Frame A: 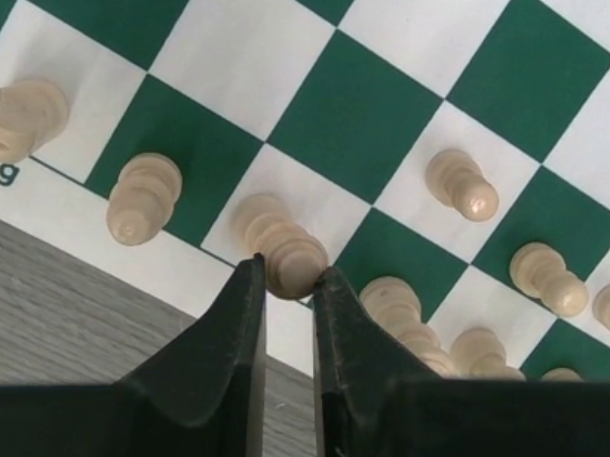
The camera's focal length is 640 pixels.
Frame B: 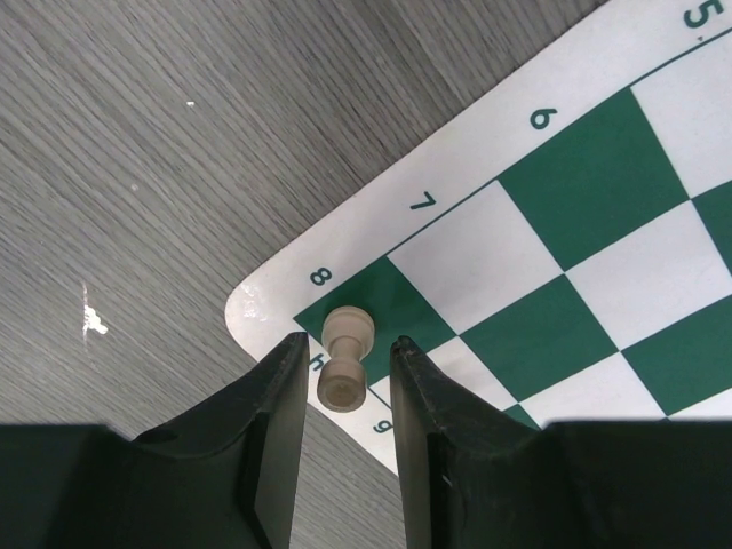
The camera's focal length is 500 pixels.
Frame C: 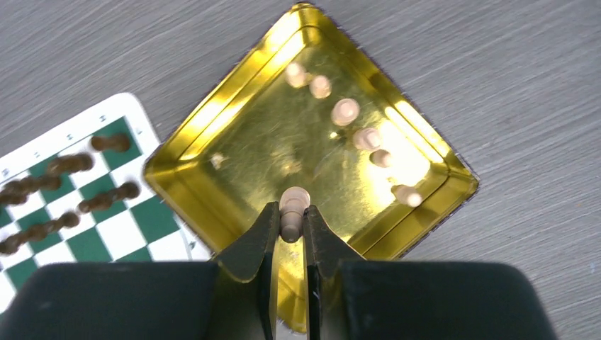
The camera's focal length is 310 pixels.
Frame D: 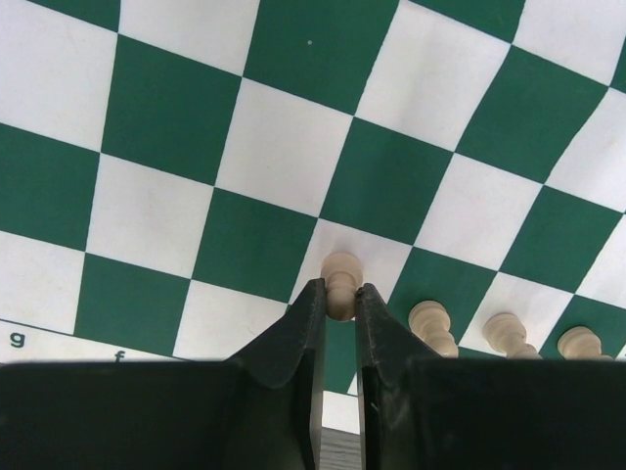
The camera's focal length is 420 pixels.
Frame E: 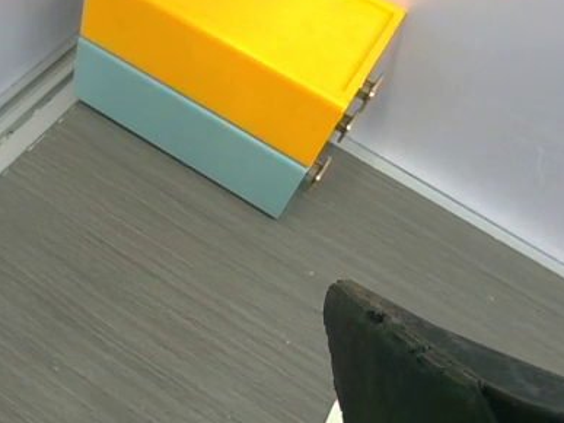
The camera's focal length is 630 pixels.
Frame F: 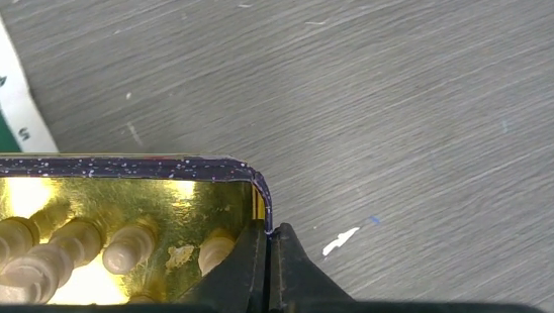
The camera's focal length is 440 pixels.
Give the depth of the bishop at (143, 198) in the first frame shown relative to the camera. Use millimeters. 148 millimetres
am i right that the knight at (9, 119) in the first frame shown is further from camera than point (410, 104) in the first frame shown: no
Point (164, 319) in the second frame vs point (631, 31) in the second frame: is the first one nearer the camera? no
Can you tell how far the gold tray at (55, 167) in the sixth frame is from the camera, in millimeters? 132 millimetres
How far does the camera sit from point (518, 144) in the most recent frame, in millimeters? 305 millimetres
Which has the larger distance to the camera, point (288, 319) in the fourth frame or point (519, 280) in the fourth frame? point (519, 280) in the fourth frame
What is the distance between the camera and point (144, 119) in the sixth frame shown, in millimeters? 280 millimetres
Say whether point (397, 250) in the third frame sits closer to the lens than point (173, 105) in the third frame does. yes
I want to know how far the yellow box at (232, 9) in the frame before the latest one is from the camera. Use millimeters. 509 millimetres
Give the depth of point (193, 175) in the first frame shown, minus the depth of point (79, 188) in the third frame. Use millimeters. -96 millimetres
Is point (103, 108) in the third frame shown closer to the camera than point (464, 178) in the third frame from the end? no
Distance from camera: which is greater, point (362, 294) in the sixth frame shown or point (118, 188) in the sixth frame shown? point (362, 294) in the sixth frame shown
